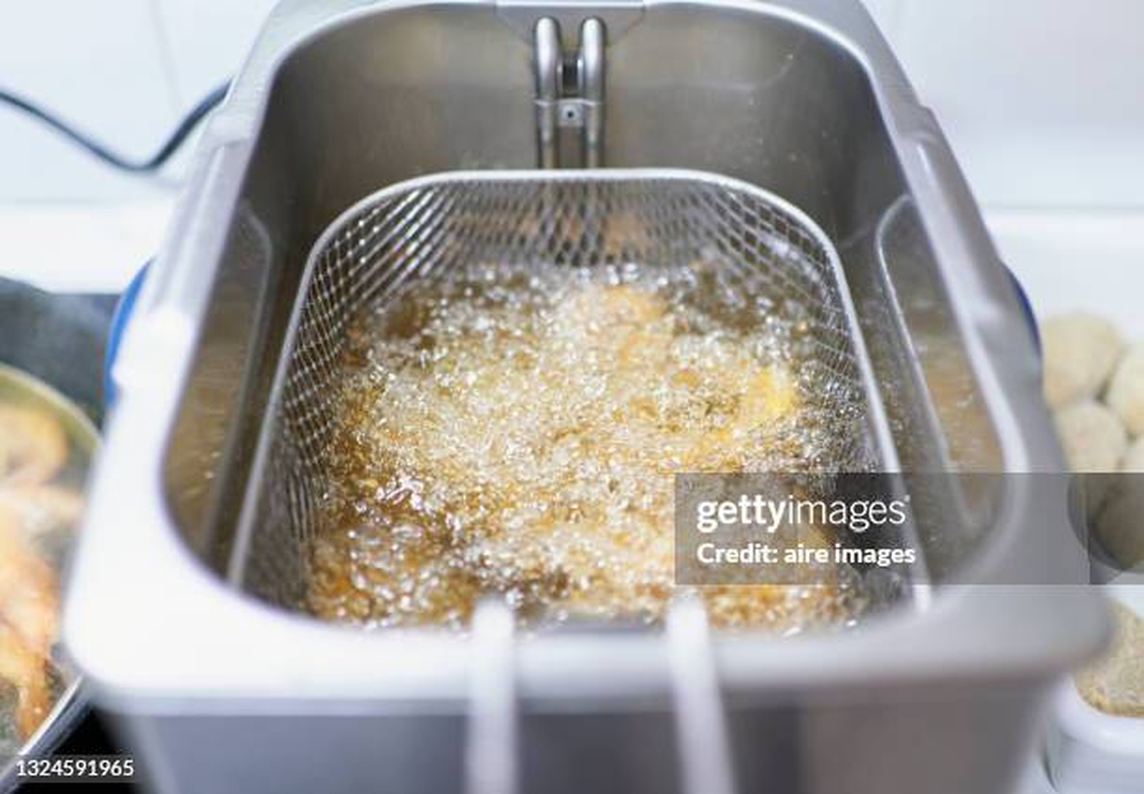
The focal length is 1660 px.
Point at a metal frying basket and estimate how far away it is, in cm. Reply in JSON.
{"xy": [539, 238], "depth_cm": 46.5}
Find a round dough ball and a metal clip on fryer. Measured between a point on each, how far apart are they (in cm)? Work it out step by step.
Round dough ball: at (1077, 357), depth ≈ 51.1 cm
Metal clip on fryer: at (569, 96), depth ≈ 45.4 cm
Offset in the image plane ≈ 17.1 cm
Depth offset = 51.1 - 45.4 = 5.7 cm
Distance = √(offset in the image plane² + depth offset²) = √(17.1² + 5.7²) = 18.0 cm
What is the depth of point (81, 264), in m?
0.517
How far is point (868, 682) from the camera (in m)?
0.313
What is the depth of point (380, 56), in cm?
44.9
